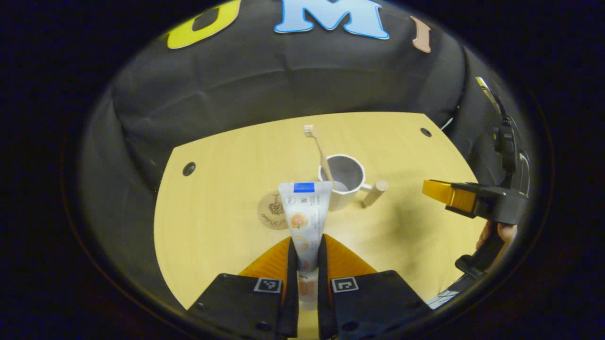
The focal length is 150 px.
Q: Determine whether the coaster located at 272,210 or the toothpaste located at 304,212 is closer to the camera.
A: toothpaste
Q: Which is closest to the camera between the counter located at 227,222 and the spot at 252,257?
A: spot at 252,257
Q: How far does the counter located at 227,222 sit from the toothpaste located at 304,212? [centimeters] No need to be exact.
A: 31
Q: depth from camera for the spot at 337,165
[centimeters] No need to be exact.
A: 33
